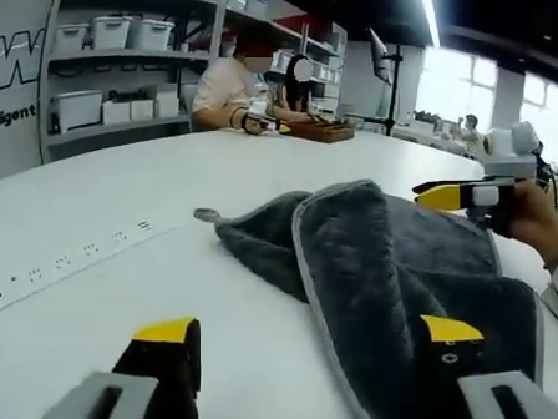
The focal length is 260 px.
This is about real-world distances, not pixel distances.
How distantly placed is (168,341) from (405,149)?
134.2cm

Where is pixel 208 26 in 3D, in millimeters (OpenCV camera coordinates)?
(-867, -2075, 2417)

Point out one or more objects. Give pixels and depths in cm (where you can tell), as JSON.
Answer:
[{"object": "plush grey towel", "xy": [400, 268]}, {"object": "smooth white round table", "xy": [89, 206], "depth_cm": 35.6}, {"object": "flat white power strip", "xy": [70, 263]}]

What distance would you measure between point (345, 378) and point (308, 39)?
3.971 m

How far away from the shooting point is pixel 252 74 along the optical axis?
1.236 meters

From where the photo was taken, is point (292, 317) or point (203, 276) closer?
point (292, 317)

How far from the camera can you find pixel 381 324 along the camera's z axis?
6.47 inches

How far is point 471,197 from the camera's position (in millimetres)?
227

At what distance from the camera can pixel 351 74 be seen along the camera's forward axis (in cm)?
508.8

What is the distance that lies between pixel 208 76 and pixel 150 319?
1188 millimetres

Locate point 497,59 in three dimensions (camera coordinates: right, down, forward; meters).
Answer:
(4.252, -3.020, 3.190)

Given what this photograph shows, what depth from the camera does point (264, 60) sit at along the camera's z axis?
3.956ft

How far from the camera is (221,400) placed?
13.4 cm

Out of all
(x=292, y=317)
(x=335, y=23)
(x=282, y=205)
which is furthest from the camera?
(x=335, y=23)

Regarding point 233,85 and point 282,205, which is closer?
point 282,205

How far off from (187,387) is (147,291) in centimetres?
17.6

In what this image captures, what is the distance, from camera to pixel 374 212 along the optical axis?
250mm

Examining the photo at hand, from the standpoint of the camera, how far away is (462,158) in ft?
4.102
